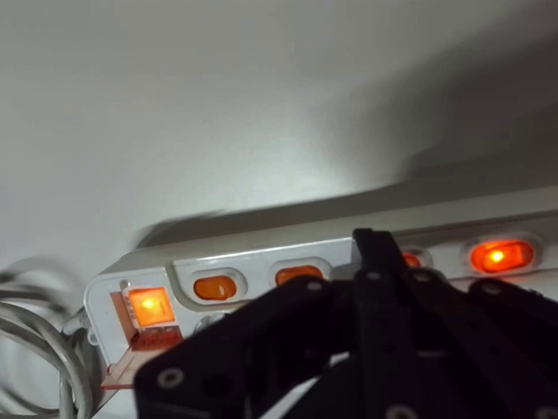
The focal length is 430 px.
### Give me the depth of the lit main switch @ x=150, y=307.
a) 9 inches b) 4 inches
a

### how much further is the spot at x=390, y=60 than the spot at x=496, y=358 from the cam
a) 3 inches b) 4 inches c) 2 inches d) 1 inch
b

### Checking: how far is the spot at x=218, y=375 from my camera right now?
a) 2 inches b) 1 inch c) 3 inches d) 7 inches
c

### Distance from camera: which is greater, the spot at x=532, y=231 or the spot at x=349, y=110?
a) the spot at x=349, y=110 b) the spot at x=532, y=231
a

### From the camera, how far is the spot at x=437, y=112?
a) 69 inches b) 7 inches c) 16 inches d) 33 inches
b

